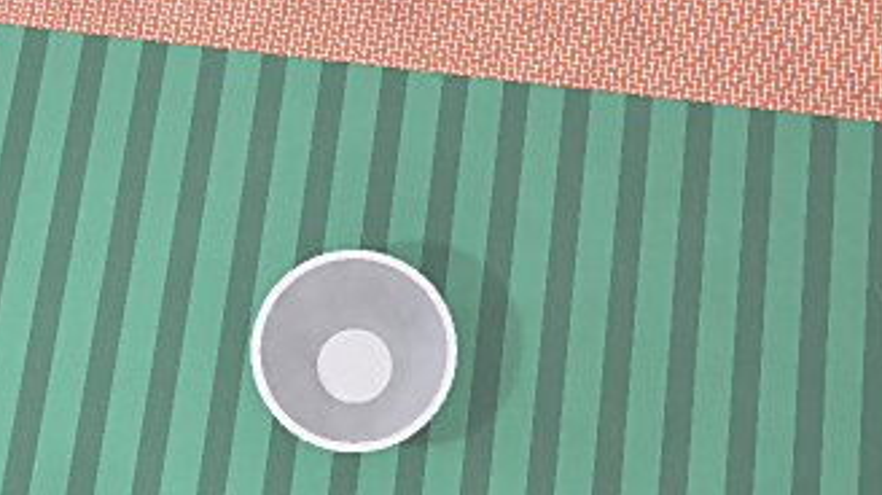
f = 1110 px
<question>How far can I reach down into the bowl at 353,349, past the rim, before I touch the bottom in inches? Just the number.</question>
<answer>2.1</answer>
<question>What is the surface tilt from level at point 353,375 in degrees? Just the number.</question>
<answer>0</answer>
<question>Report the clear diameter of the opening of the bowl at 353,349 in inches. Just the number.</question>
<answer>4.0</answer>
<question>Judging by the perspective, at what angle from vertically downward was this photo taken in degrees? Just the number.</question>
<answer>16</answer>
